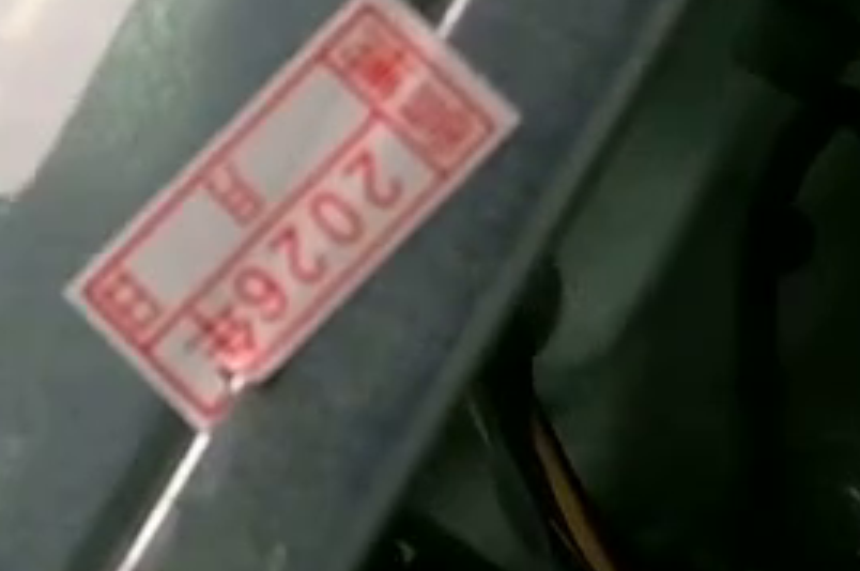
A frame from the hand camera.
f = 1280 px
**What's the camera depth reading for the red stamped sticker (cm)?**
4.3

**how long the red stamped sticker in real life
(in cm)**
1.5

